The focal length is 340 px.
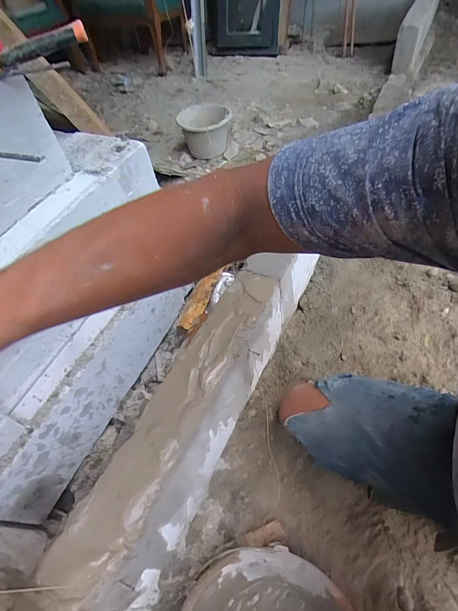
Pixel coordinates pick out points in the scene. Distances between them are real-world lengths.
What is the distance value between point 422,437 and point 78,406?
618mm

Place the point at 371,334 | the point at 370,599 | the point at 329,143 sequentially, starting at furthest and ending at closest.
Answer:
the point at 371,334 → the point at 370,599 → the point at 329,143

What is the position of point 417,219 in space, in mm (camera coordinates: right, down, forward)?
(111, -51, 197)

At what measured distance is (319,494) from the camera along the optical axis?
0.686 m

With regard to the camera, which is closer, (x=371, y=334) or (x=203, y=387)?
(x=203, y=387)

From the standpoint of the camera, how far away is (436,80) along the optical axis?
1766mm

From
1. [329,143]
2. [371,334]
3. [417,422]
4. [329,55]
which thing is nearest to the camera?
[329,143]

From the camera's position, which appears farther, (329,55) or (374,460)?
(329,55)

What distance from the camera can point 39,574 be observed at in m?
0.446

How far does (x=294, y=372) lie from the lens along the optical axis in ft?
2.659

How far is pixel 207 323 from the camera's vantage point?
0.667 metres

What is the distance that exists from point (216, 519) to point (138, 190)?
73.0cm

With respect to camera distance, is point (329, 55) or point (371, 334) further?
point (329, 55)

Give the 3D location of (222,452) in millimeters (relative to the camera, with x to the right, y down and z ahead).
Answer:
(-13, 306, 701)

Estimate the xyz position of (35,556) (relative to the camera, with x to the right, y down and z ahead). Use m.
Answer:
(-0.329, 0.427, 0.571)

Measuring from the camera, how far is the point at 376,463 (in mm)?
516

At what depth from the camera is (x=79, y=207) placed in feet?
2.179

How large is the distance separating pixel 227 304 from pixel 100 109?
216.0 centimetres

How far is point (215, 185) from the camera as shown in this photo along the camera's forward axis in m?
0.263

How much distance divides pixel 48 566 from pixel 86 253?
45.6 centimetres

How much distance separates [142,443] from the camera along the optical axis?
52.9 centimetres

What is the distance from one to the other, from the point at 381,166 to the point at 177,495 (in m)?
0.561

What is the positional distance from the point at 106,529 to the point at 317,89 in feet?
7.233
